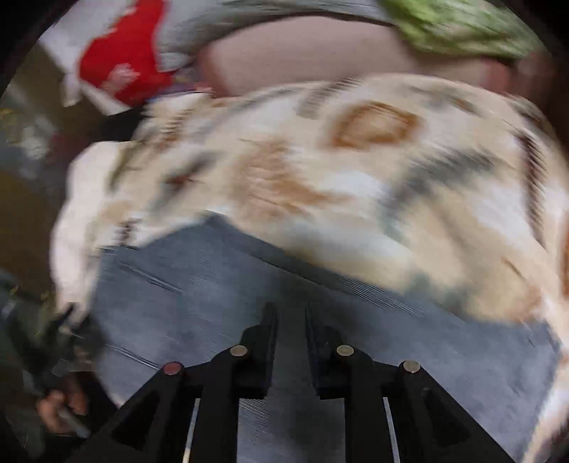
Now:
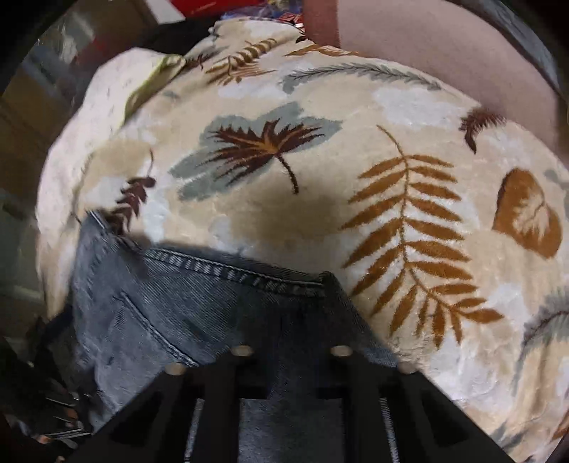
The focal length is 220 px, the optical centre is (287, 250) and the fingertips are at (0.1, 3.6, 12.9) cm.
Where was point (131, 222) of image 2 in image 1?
[130, 242]
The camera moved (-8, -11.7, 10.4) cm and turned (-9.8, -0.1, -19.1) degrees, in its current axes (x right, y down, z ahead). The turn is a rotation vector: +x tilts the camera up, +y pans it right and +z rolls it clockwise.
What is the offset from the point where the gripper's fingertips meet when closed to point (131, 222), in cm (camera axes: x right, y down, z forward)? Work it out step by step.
Same point in image 1: (130, 242)
Lens distortion: too large to triangulate
Depth by eye ≈ 18.4 cm
Right of the camera ≈ -16.2 cm
Down from the camera ≈ -2.9 cm
From the fingertips = (right, down, depth) - fingertips = (-16.2, -2.9, 18.4) - (0.1, 3.6, 12.9) = (-16.3, -6.5, 5.5) cm
Between the fingers? no
